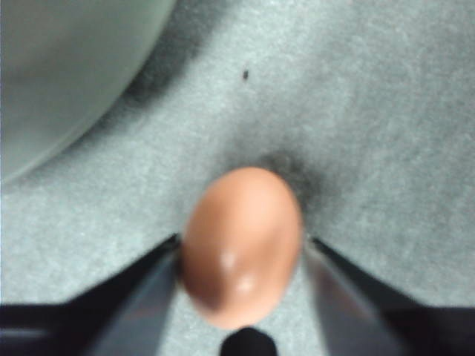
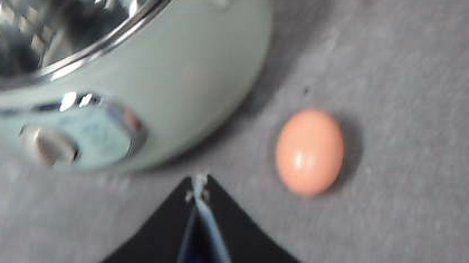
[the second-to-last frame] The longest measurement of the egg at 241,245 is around 56 millimetres.
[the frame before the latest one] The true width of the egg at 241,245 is 40 millimetres.
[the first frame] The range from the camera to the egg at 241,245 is 105 millimetres.
